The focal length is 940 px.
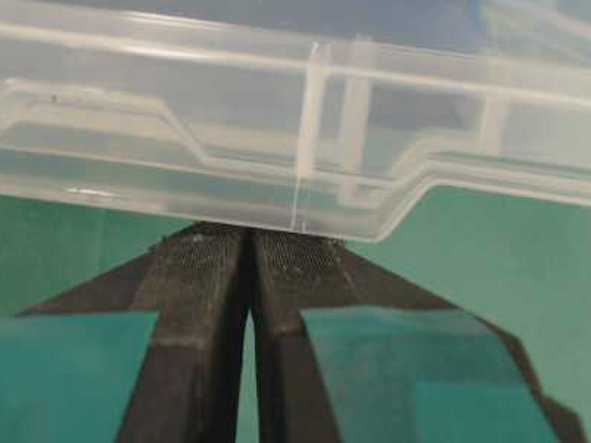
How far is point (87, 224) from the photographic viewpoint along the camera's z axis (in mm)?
317

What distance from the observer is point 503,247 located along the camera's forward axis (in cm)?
31.4

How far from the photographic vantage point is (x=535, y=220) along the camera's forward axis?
0.31 metres

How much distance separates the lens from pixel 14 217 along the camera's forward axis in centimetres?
31.6

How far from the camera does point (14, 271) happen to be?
32.0 centimetres

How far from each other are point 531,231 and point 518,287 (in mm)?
19

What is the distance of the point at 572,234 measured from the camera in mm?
313

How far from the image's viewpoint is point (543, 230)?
0.31m

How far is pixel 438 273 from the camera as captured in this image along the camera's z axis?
31.7 centimetres

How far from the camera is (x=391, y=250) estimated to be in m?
0.32

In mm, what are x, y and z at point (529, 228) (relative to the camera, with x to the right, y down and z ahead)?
(76, 2, 312)

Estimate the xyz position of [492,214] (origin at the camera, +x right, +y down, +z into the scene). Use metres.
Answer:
(0.064, -0.003, 0.312)

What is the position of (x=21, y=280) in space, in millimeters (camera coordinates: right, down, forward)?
(-95, 21, 321)

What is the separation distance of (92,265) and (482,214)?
13.2 cm
